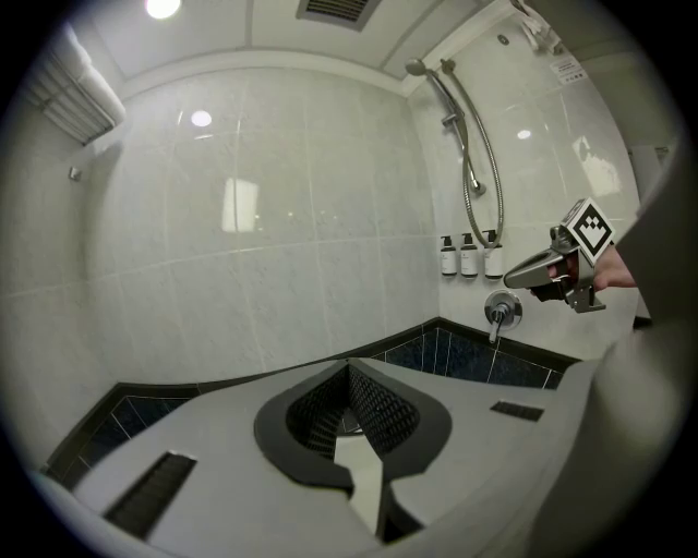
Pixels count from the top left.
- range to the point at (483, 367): 53.2 cm
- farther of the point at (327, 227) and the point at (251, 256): the point at (327, 227)
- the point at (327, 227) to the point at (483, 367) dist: 85.4 cm
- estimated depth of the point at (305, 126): 45.7 cm
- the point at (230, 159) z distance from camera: 38.4 cm
